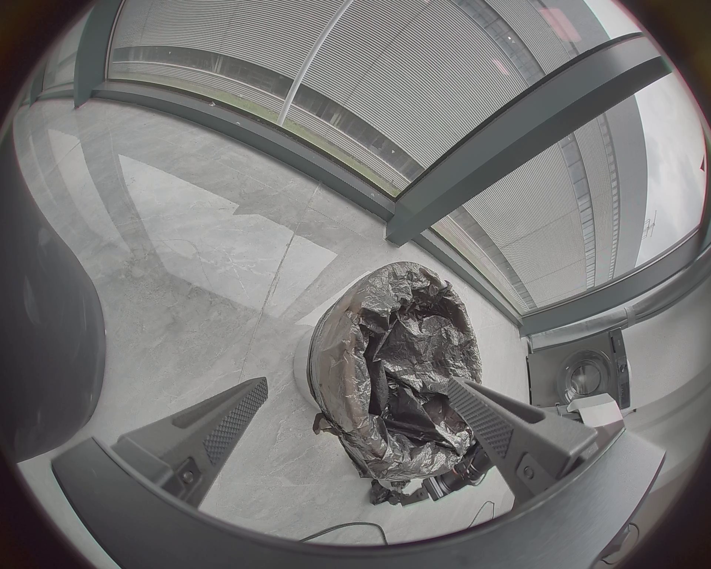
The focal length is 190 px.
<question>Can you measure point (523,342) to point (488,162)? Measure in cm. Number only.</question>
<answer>159.9</answer>
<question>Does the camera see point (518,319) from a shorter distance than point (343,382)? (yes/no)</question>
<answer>No.</answer>
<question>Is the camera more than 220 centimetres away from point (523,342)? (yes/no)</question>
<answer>No.</answer>
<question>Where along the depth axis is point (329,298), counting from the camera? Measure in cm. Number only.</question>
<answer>43.5</answer>
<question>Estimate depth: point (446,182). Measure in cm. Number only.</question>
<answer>43.5</answer>
